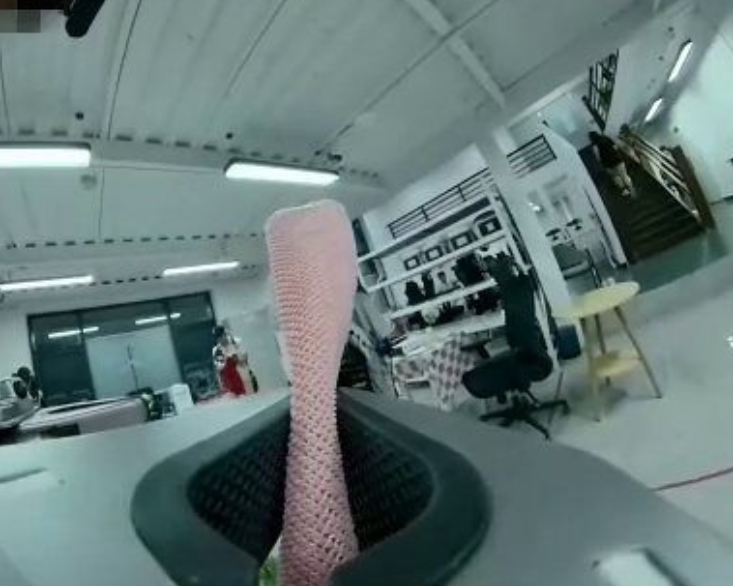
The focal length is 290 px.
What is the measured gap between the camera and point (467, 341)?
94.29 inches

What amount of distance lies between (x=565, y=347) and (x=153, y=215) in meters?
4.585

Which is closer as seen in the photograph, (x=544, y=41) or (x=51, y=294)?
(x=544, y=41)

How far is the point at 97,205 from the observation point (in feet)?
6.729

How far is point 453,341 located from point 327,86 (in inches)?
87.71

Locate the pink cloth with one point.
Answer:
(312, 397)

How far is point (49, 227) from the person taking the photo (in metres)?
1.937

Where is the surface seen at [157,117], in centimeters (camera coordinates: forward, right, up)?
(149.7, -146.1, 121.2)

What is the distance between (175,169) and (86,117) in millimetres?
770

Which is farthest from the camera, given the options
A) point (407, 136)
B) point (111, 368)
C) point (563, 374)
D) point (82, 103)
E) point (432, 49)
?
point (111, 368)

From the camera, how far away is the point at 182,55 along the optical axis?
1.152 m

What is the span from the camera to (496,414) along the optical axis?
82.44 inches

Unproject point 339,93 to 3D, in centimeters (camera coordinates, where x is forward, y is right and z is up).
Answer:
(204.5, -18.4, 162.4)

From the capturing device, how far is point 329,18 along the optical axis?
131.6 cm

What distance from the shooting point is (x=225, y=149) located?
2.190 metres

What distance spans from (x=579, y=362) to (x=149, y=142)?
4184mm

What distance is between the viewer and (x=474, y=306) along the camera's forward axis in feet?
14.381

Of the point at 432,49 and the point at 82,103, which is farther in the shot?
the point at 432,49
